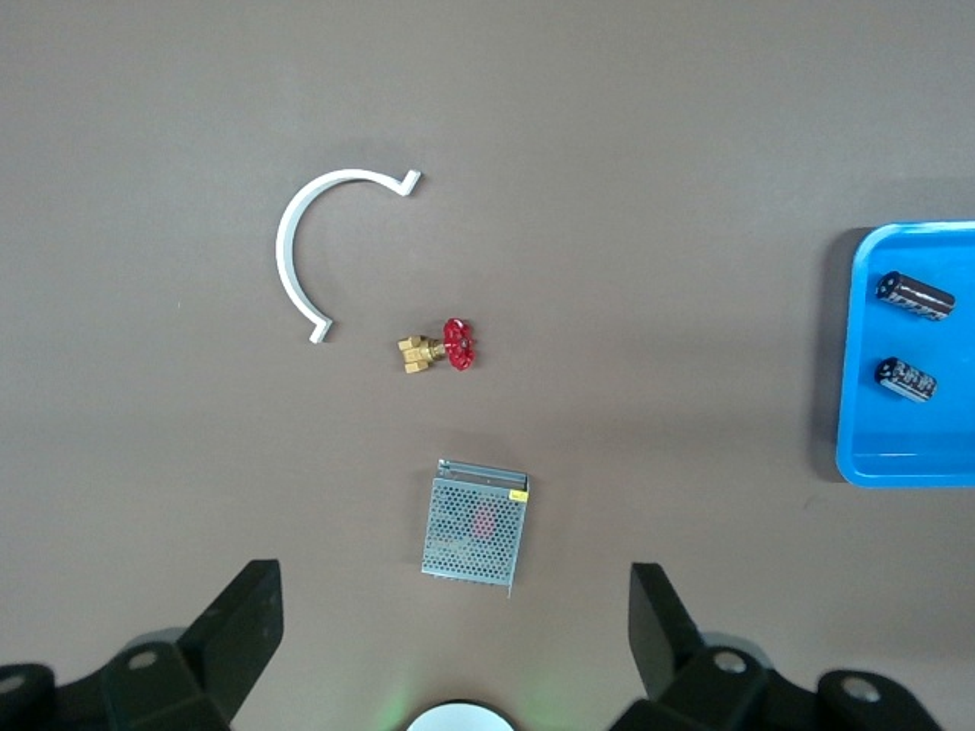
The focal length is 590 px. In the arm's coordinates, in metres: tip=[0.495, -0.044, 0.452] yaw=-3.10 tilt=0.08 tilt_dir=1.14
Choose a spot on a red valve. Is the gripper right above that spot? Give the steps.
Red valve: pixel (459, 343)
Where the gripper would land: (498, 362)
Gap right in the image ≈ -0.036 m
Gap up in the image ≈ 0.026 m
Image right, in the arm's axes = (cos(yaw), sin(yaw)) = (cos(-3.10), sin(-3.10)) = (-0.999, -0.042)
Image up, in the arm's axes = (-sin(yaw), cos(yaw)) = (0.042, -0.999)
Move = gap right × image right + gap up × image up = -0.036 × (-0.999, -0.042) + 0.026 × (0.042, -0.999) = (0.037, -0.024) m
Goal = tip + move = (0.495, -0.044) + (0.037, -0.024) = (0.532, -0.068) m
Distance to move = √(0.037² + (-0.024)²) = 0.044 m
Lined up (within 0.02 m)? 0.044 ≥ 0.02, so no
